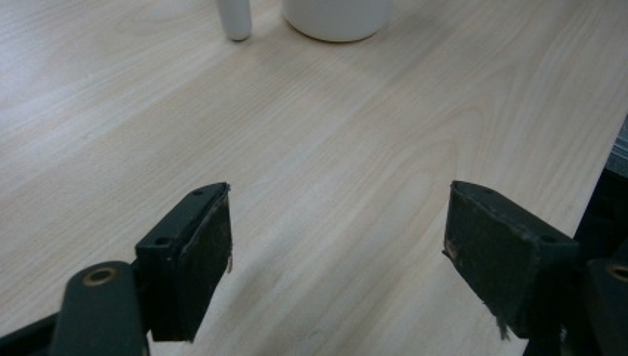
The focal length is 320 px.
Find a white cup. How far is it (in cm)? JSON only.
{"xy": [332, 20], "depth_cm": 18.2}
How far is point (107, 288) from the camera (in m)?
0.06
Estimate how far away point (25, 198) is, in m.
0.13
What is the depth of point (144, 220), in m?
0.13
